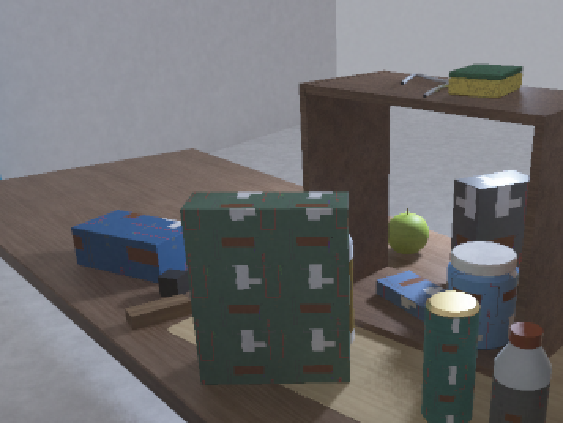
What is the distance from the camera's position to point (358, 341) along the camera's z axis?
83.4cm

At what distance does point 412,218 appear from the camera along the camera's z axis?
107.9 cm

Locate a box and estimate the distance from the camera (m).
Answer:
[130,245], 1.049 m

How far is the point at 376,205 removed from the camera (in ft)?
3.214

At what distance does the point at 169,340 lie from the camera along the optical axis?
0.871 m

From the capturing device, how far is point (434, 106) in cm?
70.6

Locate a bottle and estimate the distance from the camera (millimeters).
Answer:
(519, 390), 582 millimeters

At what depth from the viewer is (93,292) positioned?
1022mm

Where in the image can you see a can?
[450, 359]

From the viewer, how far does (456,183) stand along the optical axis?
3.124 feet
